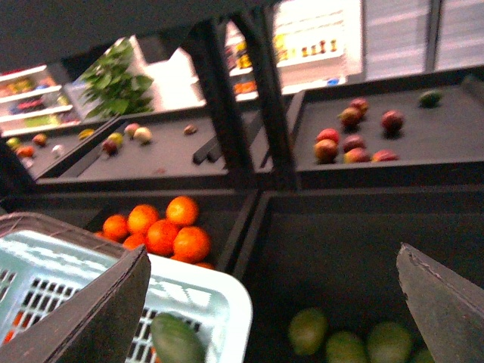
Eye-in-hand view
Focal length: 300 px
Operator: What is the depth gap between the gripper fingertips and the avocado near [175, 339], along the approach direction only, in inches? Round it.
Robot: Around 5 inches
Operator: Align with the avocado near [175, 339]: left or right?
Robot: Left
